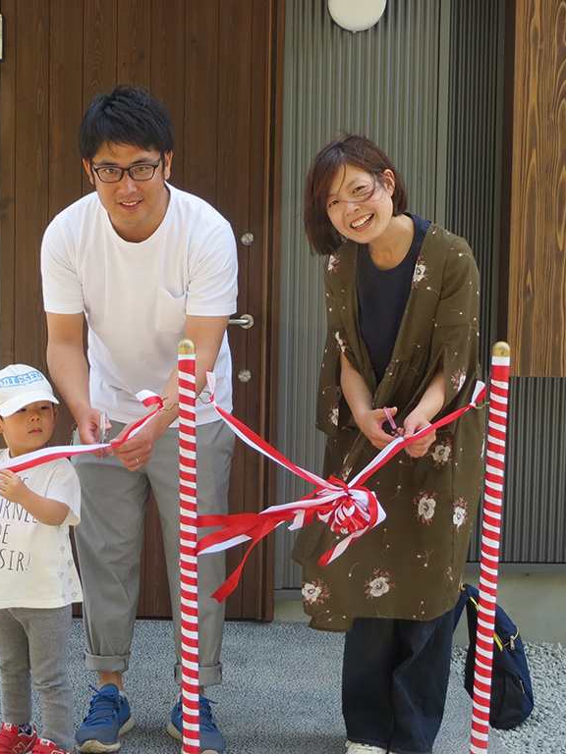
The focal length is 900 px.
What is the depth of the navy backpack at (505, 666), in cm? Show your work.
Edges: (477, 588), (501, 730)
Physical size ≈ 32.7 cm
Size in the image = √((501 − 477)² + (730 − 588)²) = 144 px
Depth = focal length × physical size / size in the image = 900 × 32.7 / 144 = 204.4 cm
